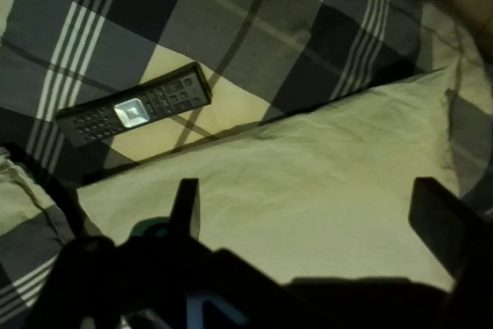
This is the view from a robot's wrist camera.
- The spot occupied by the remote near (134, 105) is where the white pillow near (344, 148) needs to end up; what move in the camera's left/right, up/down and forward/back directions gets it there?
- left 25.0 centimeters / up 5.1 centimeters / forward 0.1 centimeters
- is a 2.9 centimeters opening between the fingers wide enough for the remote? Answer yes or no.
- no
